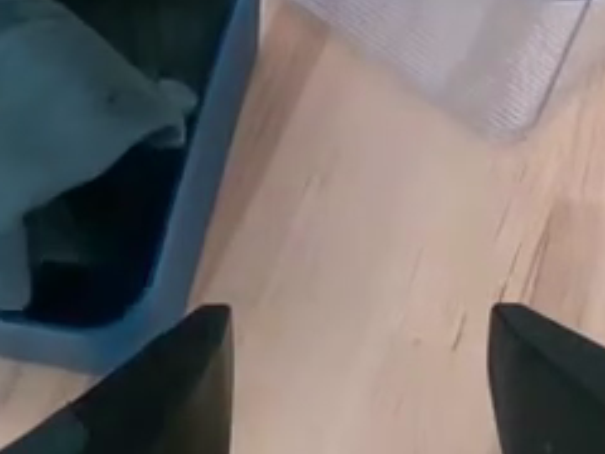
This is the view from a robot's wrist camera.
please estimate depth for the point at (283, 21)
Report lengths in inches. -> roughly 14.8 inches
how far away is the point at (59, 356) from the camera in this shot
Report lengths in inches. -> roughly 10.6 inches
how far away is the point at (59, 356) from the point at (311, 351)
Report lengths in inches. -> roughly 3.5 inches
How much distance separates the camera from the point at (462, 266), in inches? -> roughly 12.3 inches
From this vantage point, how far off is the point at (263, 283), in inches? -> roughly 12.4 inches
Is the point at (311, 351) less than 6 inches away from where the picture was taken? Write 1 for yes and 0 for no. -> 0
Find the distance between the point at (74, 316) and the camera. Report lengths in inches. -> roughly 11.0 inches
